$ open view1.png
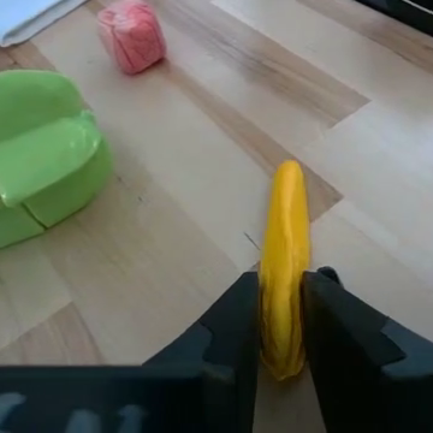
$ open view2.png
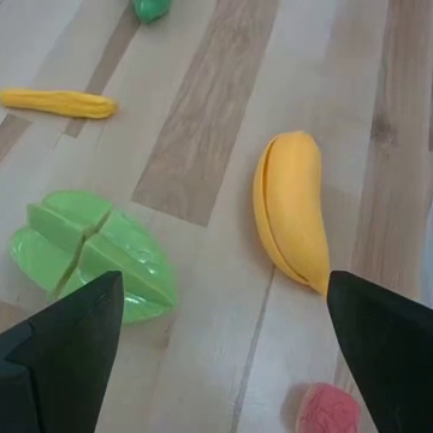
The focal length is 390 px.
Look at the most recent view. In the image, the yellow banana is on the right.
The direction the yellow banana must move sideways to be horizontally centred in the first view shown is left.
